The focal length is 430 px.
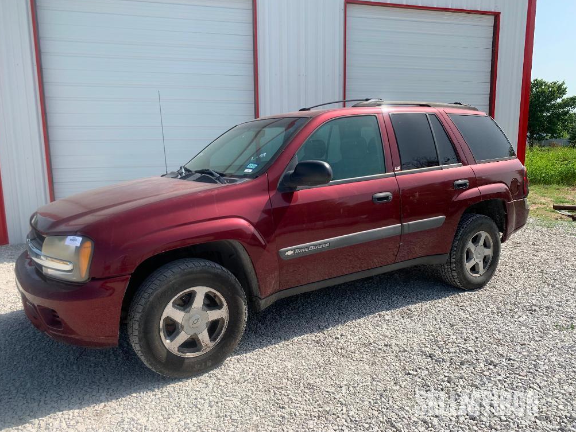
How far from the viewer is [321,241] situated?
3.23 m

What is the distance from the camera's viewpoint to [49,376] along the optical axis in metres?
2.89

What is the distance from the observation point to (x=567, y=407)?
7.95 ft

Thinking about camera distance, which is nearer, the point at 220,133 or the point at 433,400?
the point at 433,400

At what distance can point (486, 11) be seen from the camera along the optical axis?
8801 millimetres

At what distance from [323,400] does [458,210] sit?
89.8 inches

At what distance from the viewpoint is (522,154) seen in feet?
31.2

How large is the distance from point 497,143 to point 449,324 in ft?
6.84

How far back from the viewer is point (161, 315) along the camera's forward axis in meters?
2.65

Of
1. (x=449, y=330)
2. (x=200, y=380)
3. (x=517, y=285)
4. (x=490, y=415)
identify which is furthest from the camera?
(x=517, y=285)

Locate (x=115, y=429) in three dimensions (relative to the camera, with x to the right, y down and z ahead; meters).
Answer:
(-0.94, 1.16, 2.35)

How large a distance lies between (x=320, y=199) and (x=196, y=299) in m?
1.14

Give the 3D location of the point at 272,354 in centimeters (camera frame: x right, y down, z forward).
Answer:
(-11, 100, 311)

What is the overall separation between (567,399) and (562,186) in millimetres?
11509

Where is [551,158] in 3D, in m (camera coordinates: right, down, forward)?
(11.72, -2.58, 19.15)

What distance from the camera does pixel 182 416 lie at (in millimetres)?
2449

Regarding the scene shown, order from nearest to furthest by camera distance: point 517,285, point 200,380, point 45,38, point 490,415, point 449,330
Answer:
point 490,415 < point 200,380 < point 449,330 < point 517,285 < point 45,38

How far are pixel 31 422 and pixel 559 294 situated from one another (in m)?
4.42

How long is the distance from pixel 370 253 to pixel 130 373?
2.00 metres

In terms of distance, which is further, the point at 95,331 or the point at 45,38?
the point at 45,38

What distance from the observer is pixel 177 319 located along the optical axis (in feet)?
8.94

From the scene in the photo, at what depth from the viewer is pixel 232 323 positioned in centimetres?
293

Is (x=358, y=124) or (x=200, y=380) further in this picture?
(x=358, y=124)
